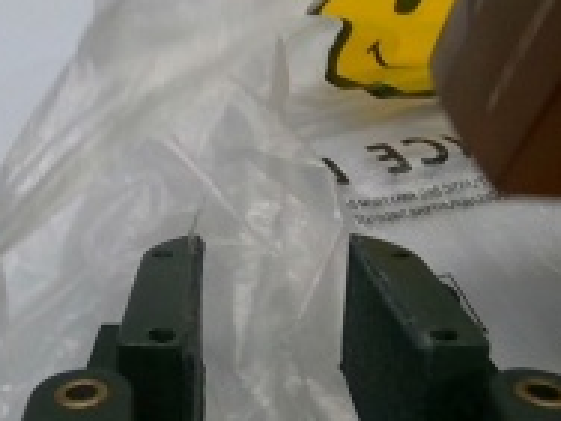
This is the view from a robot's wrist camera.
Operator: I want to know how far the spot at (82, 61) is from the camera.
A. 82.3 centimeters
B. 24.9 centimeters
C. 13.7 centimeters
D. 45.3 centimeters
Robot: B
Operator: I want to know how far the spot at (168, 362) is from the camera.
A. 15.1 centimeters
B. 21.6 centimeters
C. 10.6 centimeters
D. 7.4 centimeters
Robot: D
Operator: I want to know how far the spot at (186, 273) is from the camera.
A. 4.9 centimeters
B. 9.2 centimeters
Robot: B
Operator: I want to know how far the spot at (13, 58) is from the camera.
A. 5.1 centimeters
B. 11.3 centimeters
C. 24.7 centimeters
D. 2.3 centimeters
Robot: C
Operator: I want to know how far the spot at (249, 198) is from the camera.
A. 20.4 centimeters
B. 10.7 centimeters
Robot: A
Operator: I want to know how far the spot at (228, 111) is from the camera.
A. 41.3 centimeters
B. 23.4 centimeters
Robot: B
